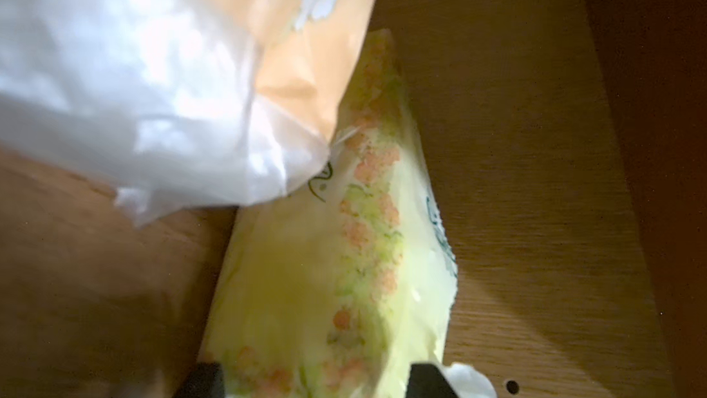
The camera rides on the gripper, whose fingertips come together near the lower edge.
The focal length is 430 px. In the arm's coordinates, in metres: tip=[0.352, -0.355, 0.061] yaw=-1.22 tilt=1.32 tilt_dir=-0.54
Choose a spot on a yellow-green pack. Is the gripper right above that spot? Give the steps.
Yellow-green pack: pixel (323, 303)
Where the gripper would land: (309, 387)
Offset right in the image ≈ 0.005 m
Offset up in the image ≈ 0.015 m
Image right, in the arm's axes = (cos(yaw), sin(yaw)) = (cos(-1.22), sin(-1.22)) = (0.344, -0.939)
Image up, in the arm's axes = (-sin(yaw), cos(yaw)) = (0.939, 0.344)
Move = offset right * image right + offset up * image up = 0.005 * (0.344, -0.939) + 0.015 * (0.939, 0.344) = (0.016, 0.000) m
New position = tip + move = (0.352, -0.355) + (0.016, 0.000) = (0.368, -0.355) m
Length of the move = sqrt(0.016^2 + 0.000^2) = 0.016 m
Lined up (within 0.02 m)? 0.016 < 0.02, so yes
